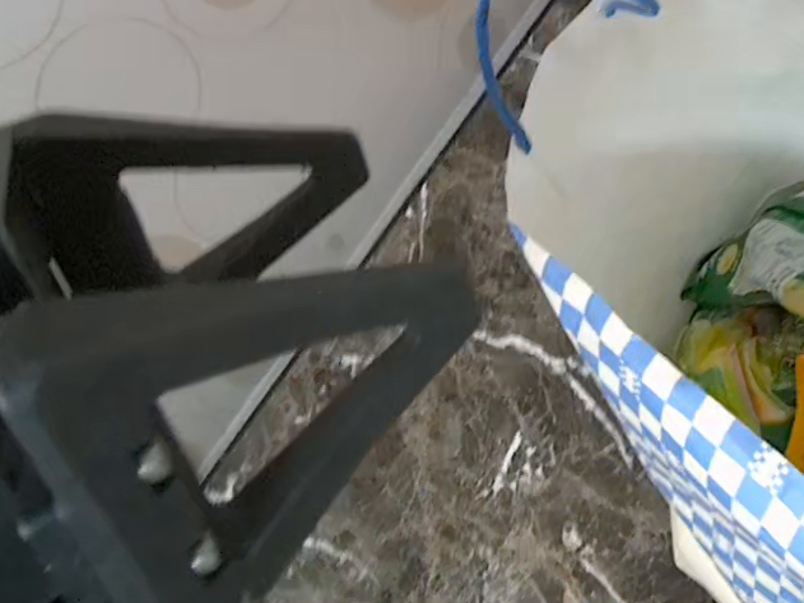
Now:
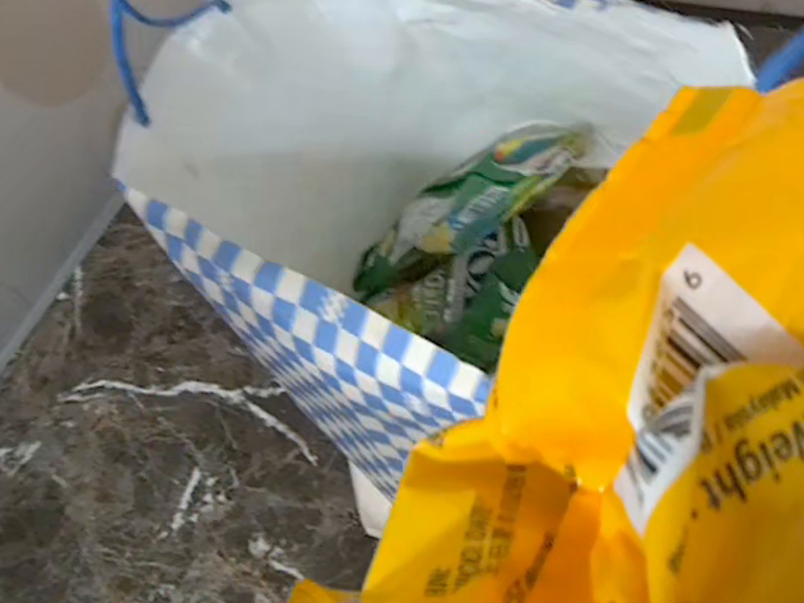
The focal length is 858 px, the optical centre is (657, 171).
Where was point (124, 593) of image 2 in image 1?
[447, 540]
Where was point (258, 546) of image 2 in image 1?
[570, 537]
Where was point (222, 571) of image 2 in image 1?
[535, 552]
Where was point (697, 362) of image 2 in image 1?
out of view
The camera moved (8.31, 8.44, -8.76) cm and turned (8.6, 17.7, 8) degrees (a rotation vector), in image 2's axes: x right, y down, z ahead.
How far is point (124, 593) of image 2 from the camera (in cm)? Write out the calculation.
Match in image 1: (447, 540)
Lens distortion: small, but non-square pixels can throw off triangulation
Depth by eye ~ 55.7 cm
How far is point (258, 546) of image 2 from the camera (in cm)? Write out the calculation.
Match in image 1: (570, 537)
Lens distortion: small, but non-square pixels can throw off triangulation
Depth by eye ~ 55.7 cm
